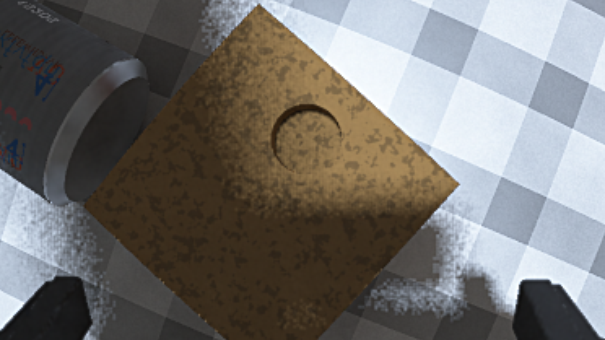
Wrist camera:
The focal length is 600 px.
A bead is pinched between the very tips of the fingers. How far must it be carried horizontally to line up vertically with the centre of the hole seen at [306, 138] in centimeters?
4 cm.
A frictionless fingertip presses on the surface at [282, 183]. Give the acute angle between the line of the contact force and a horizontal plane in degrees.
90 deg.
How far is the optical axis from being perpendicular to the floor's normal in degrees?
87 deg.
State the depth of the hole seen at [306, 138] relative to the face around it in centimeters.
1 cm.
